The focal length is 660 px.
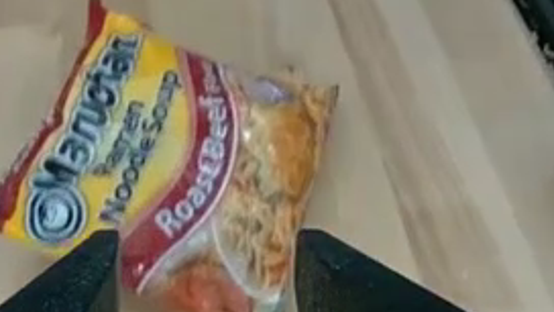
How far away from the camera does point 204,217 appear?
0.236 m

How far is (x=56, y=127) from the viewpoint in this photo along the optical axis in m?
0.236

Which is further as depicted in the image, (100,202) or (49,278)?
(100,202)

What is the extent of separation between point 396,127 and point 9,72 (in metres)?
0.187

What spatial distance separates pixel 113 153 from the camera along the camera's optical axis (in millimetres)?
236

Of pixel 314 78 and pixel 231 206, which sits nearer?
pixel 231 206

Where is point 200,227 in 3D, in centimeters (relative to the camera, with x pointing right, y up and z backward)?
(-2.8, -2.5, -23.4)

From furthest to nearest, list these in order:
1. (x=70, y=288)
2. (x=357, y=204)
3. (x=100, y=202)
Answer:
(x=357, y=204), (x=100, y=202), (x=70, y=288)

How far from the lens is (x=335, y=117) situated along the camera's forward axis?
316 millimetres

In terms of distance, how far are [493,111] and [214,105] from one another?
14.1 centimetres

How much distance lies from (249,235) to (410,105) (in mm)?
121

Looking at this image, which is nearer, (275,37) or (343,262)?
(343,262)

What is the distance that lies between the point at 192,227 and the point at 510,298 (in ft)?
0.422

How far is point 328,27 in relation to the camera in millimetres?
348

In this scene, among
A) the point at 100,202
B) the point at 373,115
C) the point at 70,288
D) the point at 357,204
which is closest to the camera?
the point at 70,288

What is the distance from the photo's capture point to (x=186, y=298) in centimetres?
23.2

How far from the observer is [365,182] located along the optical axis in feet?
0.975

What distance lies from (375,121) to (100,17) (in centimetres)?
13.4

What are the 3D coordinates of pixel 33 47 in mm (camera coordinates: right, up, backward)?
(-123, 55, -318)

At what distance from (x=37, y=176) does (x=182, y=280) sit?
64 millimetres

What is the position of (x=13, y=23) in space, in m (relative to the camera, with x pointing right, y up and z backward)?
(-0.138, 0.070, -0.326)

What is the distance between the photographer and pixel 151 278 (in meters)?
0.228

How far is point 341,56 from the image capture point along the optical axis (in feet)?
1.108
